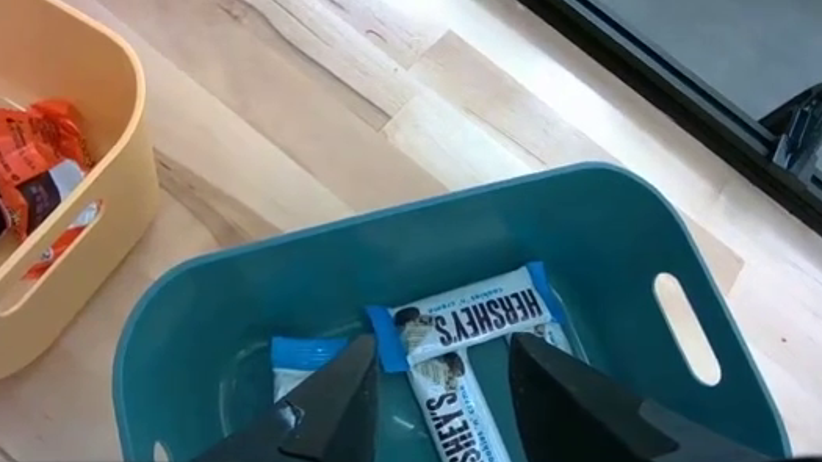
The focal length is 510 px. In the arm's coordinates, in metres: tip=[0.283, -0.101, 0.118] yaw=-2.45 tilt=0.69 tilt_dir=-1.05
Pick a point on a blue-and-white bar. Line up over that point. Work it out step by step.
Blue-and-white bar: pixel (461, 371)
Spot straight below the gripper: (394, 403)
Gap right in the image ≈ 0.029 m
Gap up in the image ≈ 0.013 m
Image right, in the arm's axes = (cos(yaw), sin(yaw)) = (cos(-2.45), sin(-2.45)) = (-0.770, -0.638)
Image up, in the arm's axes = (-sin(yaw), cos(yaw)) = (0.638, -0.770)
Move = gap right × image right + gap up × image up = 0.029 × (-0.770, -0.638) + 0.013 × (0.638, -0.770) = (-0.014, -0.029) m
Target = tip + move = (0.283, -0.101) + (-0.014, -0.029) = (0.269, -0.130) m
Length of the move = √((-0.014)² + (-0.029)²) = 0.032 m
Already lined up (within 0.02 m)? 0.032 ≥ 0.02, so no
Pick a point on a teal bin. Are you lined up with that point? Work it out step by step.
Teal bin: pixel (191, 348)
Spot straight below the gripper: (394, 403)
Gap right in the image ≈ -0.077 m
Gap up in the image ≈ 0.015 m
Image right, in the arm's axes = (cos(yaw), sin(yaw)) = (cos(-2.45), sin(-2.45)) = (-0.770, -0.638)
Image up, in the arm's axes = (-sin(yaw), cos(yaw)) = (0.638, -0.770)
Move = gap right × image right + gap up × image up = -0.077 × (-0.770, -0.638) + 0.015 × (0.638, -0.770) = (0.069, 0.038) m
Target = tip + move = (0.283, -0.101) + (0.069, 0.038) = (0.352, -0.063) m
Length of the move = √(0.069² + 0.038²) = 0.079 m
Lined up (within 0.02 m)? 0.079 ≥ 0.02, so no
